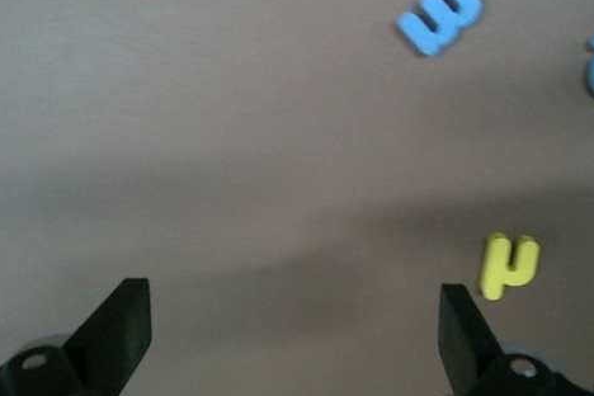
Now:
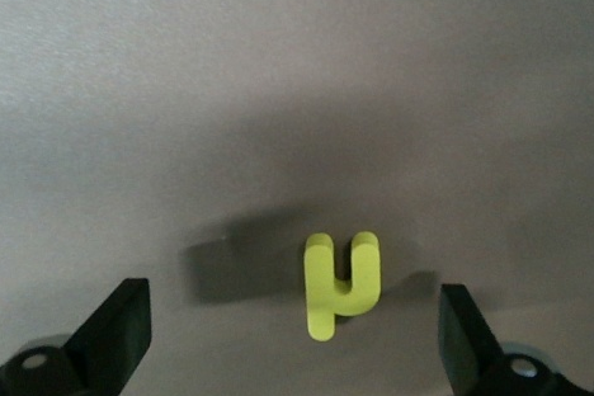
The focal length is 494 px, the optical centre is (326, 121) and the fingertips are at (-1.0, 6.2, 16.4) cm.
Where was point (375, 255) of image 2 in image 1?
[534, 250]
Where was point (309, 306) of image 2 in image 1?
[485, 277]
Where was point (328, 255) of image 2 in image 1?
[506, 245]
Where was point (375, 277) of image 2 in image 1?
[532, 264]
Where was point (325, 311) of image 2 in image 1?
[496, 281]
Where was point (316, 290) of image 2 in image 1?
[492, 267]
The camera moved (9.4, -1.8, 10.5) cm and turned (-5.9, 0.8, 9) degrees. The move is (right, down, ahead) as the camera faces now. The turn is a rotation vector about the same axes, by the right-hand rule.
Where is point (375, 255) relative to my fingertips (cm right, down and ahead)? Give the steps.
Same point in image 1: (534, 250)
Lens distortion: small
Corrected for the turn = (534, 250) rotated by (5.9, -0.8, -9) degrees = (536, 164)
Disparity in x = 536 - 375 = 161 px
Pixels from centre = 536 - 326 = 210 px
Depth = (focal length * move right - pixels from centre * move ahead) / disparity = (494 * 9.4 - 210 * 10.5) / 161 = (4643.6 - 2205) / 161 = 2438.6 / 161 = 15.1 cm
Right of the camera = (x - centre x) * depth / focal length = (375 - 326) * 15.1 / 494 = 1.5 cm
Down from the camera = (y - centre y) * depth / focal length = (255 - 121) * 15.1 / 494 = 4.1 cm
From the fingertips = (right, down, depth) - fingertips = (1.5, 4.1, 15.1) - (-1.0, 6.2, 16.4) = (2.5, -2.1, -1.3) cm
Between the fingers? no
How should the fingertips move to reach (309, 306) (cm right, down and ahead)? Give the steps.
Same point in image 1: (485, 277)
Lens distortion: small
Corrected for the turn = (485, 277) rotated by (5.9, -0.8, -9) degrees = (492, 197)
Disparity in x = 492 - 309 = 183 px
Pixels from centre = 492 - 326 = 166 px
Depth = (focal length * move right - pixels from centre * move ahead) / disparity = (494 * 9.4 - 166 * 10.5) / 183 = (4643.6 - 1743) / 183 = 2900.6 / 183 = 15.9 cm
Right of the camera = (x - centre x) * depth / focal length = (309 - 326) * 15.9 / 494 = -0.5 cm
Down from the camera = (y - centre y) * depth / focal length = (306 - 121) * 15.9 / 494 = 6.0 cm
From the fingertips = (right, down, depth) - fingertips = (-0.5, 6.0, 15.9) - (-1.0, 6.2, 16.4) = (0.5, -0.2, -0.5) cm
Between the fingers? yes
